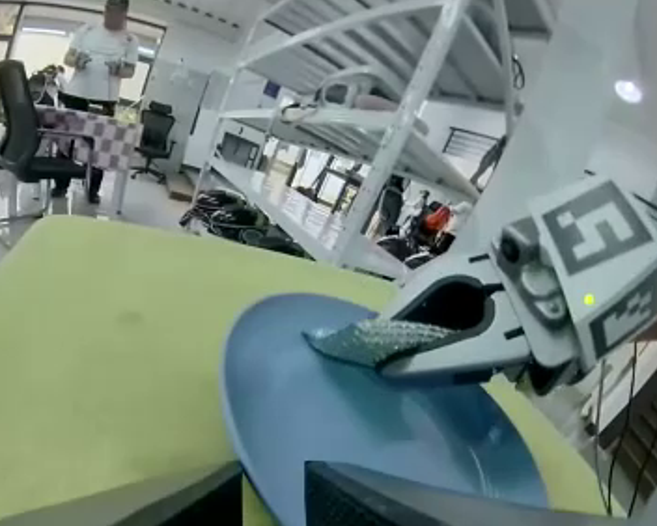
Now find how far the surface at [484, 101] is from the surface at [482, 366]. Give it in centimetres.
Approximately 146.5 centimetres.
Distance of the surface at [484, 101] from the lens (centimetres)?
Maybe 121.2 centimetres.
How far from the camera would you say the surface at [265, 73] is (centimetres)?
Roughly 210.2 centimetres.
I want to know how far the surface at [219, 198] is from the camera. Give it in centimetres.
225.2 centimetres.
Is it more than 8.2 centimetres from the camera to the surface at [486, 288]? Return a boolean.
true
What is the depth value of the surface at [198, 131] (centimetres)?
It's roughly 478.5 centimetres from the lens.
